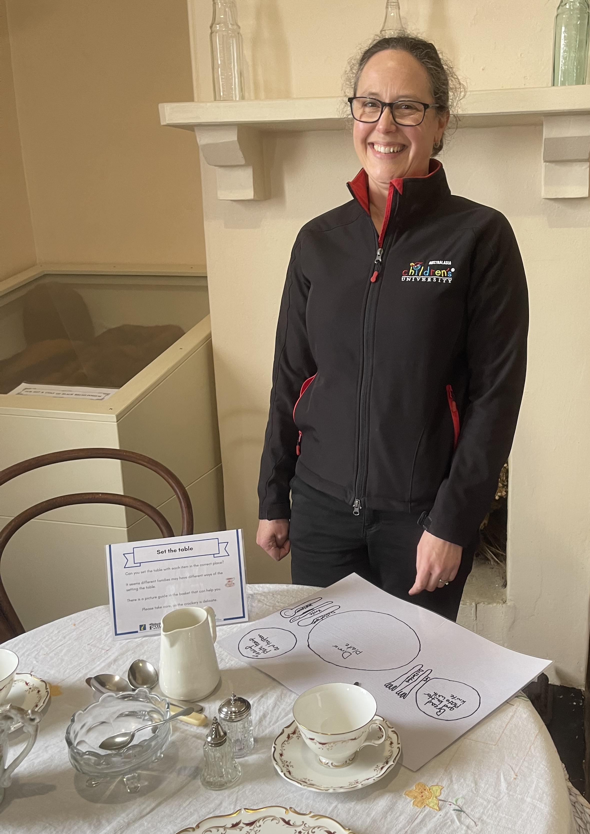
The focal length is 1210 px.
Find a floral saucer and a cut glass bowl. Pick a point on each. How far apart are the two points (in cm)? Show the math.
Floral saucer: pixel (332, 777), depth: about 146.9 cm
Cut glass bowl: pixel (111, 725), depth: about 156.3 cm
Offset in the image plane: about 28.6 cm
Depth offset = 156.3 - 146.9 = 9.4 cm
Distance = sqrt(offset in the image plane^2 + depth offset^2) = sqrt(28.6^2 + 9.4^2) = 30.1 cm
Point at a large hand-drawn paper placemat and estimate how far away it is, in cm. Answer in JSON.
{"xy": [388, 661], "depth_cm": 169.4}
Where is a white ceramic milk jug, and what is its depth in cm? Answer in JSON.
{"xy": [188, 653], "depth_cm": 161.5}
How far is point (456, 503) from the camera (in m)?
1.922
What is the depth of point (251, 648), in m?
1.745
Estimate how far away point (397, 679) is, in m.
1.651
